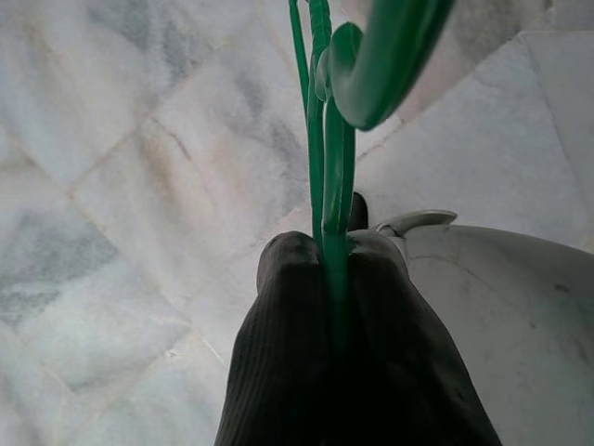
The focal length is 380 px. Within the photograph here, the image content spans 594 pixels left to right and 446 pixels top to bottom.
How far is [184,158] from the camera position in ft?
2.073

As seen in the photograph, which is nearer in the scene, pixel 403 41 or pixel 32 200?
pixel 403 41

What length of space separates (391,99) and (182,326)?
666 mm

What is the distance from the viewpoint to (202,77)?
0.616 meters

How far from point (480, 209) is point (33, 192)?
0.759 m

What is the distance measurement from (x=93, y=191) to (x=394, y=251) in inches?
26.85

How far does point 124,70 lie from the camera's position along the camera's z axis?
2.038 ft

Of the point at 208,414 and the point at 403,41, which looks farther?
the point at 208,414

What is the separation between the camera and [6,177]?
65.2 centimetres

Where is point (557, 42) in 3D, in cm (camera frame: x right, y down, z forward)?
(40.1, -28.3, 59.1)

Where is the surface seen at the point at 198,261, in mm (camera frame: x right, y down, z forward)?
(-177, 67, 648)

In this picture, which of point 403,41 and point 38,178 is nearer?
point 403,41

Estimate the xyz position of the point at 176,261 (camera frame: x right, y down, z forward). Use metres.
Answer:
(-0.214, 0.067, 0.650)

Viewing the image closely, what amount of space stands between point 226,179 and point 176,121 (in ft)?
0.417

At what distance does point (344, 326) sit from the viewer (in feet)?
0.220

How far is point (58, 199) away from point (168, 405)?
0.413 m

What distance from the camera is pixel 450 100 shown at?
60.4 centimetres

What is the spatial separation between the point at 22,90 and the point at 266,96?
41.5cm

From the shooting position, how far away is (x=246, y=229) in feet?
2.095

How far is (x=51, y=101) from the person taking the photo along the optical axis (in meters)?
0.633

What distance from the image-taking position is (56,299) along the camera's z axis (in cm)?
66.8
